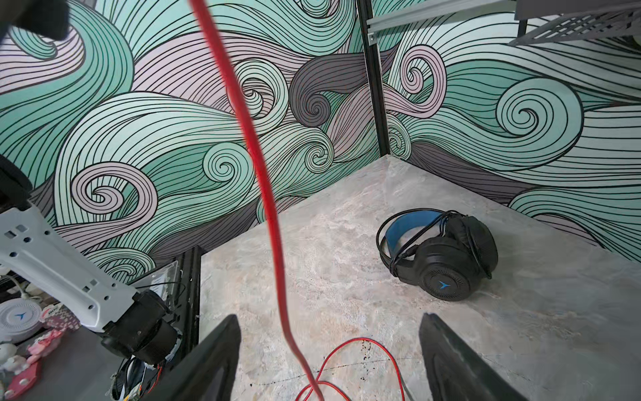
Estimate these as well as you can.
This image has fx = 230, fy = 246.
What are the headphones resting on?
A pale, marbled tabletop
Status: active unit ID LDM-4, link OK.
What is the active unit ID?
The active unit ID is LDM-4.
Is the separation between the black headphones near (x=440, y=255) and the tool tip below 40 cm? Yes or no?
Yes.
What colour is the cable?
Red
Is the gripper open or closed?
Open
